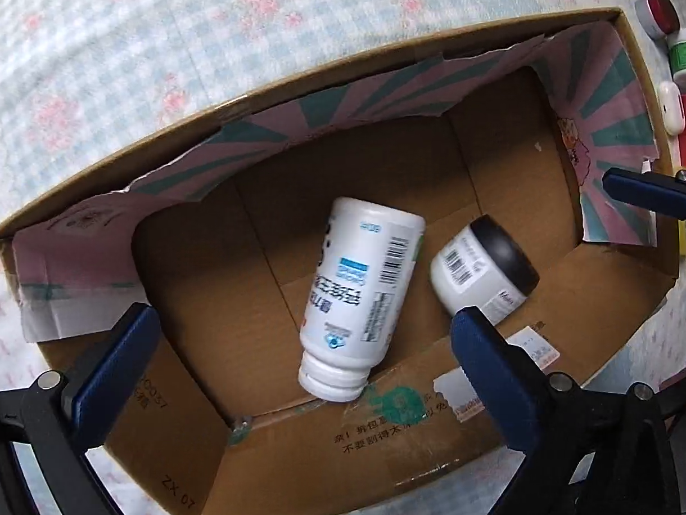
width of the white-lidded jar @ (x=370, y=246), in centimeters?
Close to 4.5 centimeters.
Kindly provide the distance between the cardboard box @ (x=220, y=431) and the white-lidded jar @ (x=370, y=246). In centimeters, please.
It comes to 15.2 centimeters.
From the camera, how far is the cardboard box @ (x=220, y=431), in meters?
0.182 meters.
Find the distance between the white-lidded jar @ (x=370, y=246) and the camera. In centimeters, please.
About 15.5 centimeters.
